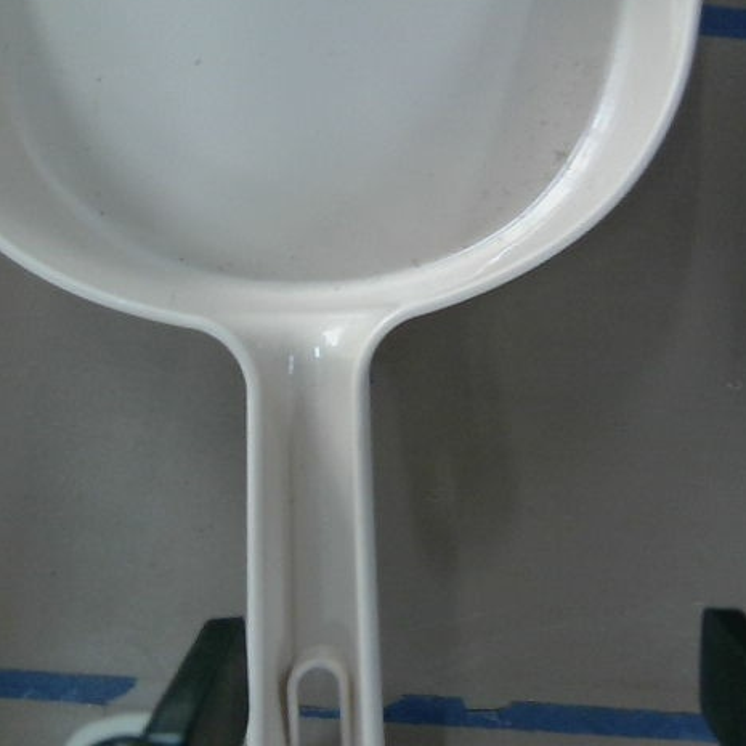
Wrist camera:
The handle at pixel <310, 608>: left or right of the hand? left
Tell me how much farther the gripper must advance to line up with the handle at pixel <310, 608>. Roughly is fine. 2 inches
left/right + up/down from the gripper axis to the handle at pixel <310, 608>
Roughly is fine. 2 inches left / 1 inch down
